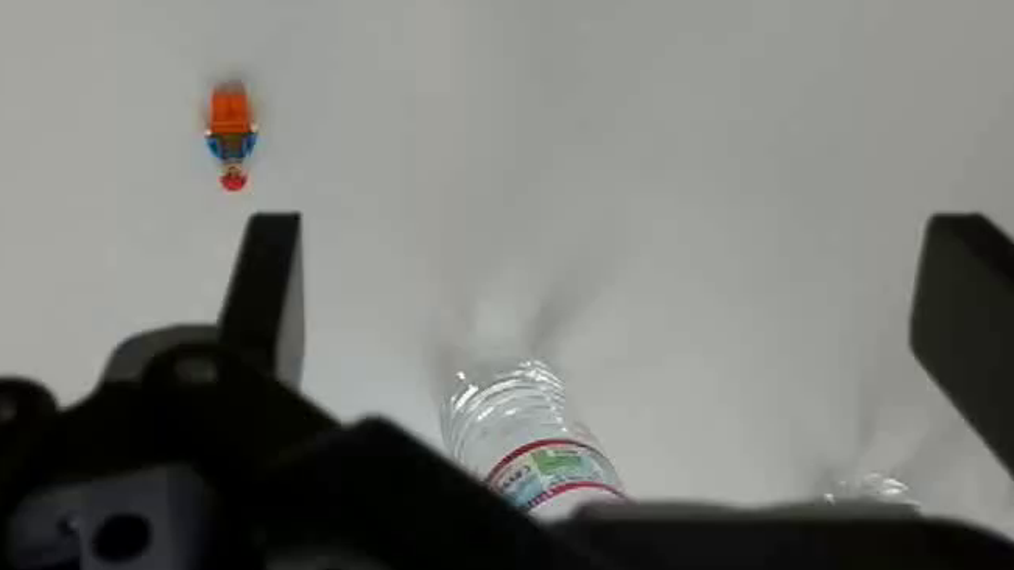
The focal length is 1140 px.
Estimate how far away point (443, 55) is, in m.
0.527
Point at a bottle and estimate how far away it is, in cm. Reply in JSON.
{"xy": [547, 447], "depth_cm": 46.5}
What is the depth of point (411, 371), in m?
0.564
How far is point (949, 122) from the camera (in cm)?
57.0
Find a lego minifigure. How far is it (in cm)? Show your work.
Location: (231, 131)
Opposite edges: (231, 81), (231, 190)
Size in the image = 190 - 81 = 109 px
Physical size ≈ 5.0 cm
Distance = focal length × physical size / size in the image = 1140 × 5.0 / 109 = 52.3 cm
